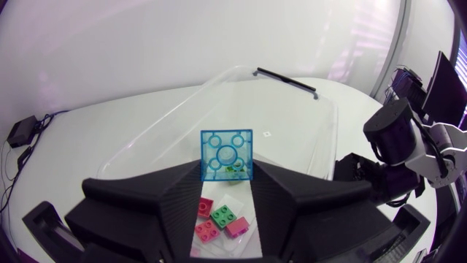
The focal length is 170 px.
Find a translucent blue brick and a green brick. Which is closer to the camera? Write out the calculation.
Translucent blue brick: pixel (226, 145), depth ≈ 10.4 cm
Green brick: pixel (222, 216), depth ≈ 23.3 cm
Comparison: 10.4 < 23.3
Closer to the camera: translucent blue brick
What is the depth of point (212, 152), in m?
0.10
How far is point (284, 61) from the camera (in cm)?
61.9
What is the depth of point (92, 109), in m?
0.44
